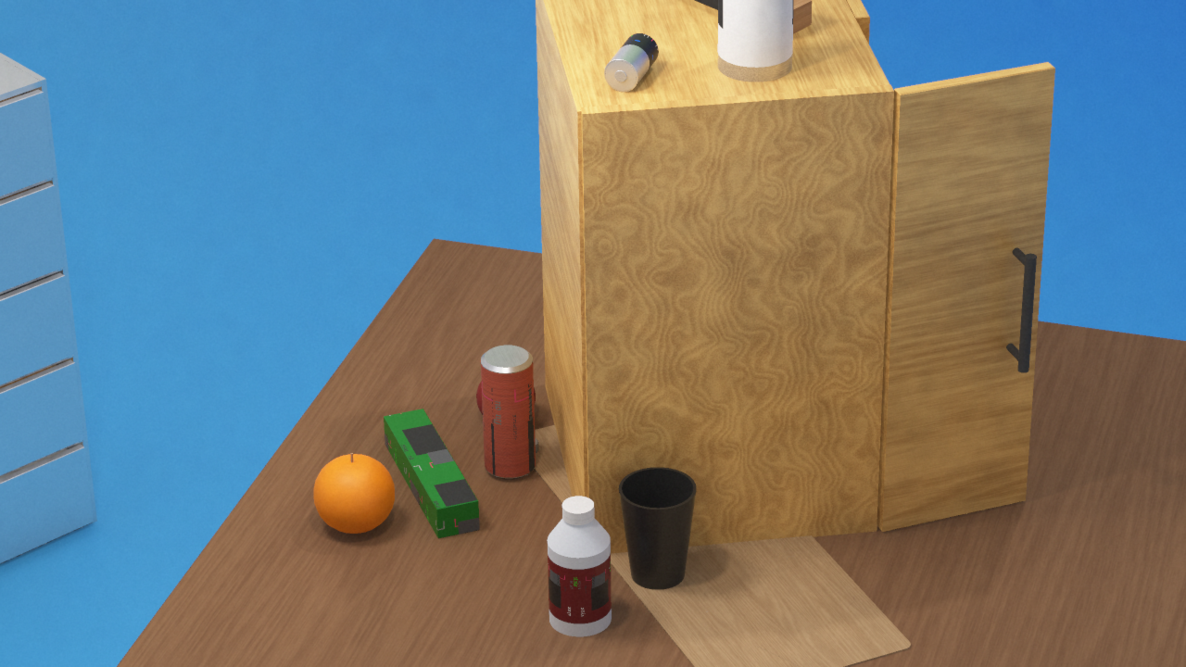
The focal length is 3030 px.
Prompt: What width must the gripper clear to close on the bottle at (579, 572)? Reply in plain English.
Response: Edge to edge, the bottle at (579, 572) spans 0.2 ft.

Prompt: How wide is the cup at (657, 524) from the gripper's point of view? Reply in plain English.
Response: A grasp on the cup at (657, 524) requires a jaw opening of about 0.2 ft.

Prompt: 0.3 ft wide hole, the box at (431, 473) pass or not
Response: Yes

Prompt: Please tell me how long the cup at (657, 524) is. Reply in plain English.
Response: At full length, the cup at (657, 524) measures close to 0.4 ft.

